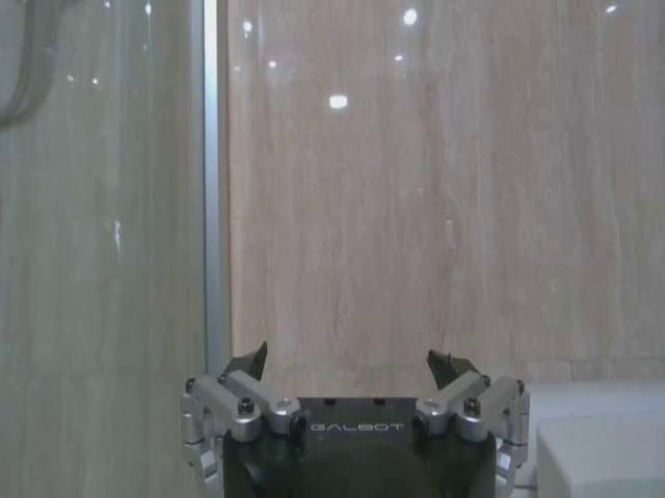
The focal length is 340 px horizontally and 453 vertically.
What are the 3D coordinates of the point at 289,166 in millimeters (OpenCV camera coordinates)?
(-87, -120, 596)

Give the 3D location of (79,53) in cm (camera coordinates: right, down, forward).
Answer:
(-46.4, -27.3, 58.8)

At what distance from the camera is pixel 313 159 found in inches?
23.35

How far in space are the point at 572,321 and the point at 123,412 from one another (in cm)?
76.3

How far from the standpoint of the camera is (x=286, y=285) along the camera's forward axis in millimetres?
580

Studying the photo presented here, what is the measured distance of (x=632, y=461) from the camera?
0.938 ft

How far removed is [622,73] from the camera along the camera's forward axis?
1.837 ft

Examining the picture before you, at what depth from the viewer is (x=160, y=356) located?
0.56m

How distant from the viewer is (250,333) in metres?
0.58

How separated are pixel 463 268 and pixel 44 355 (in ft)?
2.40

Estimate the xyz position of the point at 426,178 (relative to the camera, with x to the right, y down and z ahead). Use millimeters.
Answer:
(152, -99, 574)

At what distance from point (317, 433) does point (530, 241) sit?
54.9cm

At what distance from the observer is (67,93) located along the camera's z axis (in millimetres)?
585

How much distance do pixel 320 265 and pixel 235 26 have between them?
37.7 centimetres

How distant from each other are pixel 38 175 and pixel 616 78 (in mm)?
1009

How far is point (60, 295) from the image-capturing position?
0.58 metres

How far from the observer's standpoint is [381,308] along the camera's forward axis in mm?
565

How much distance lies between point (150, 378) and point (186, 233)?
7.65 inches
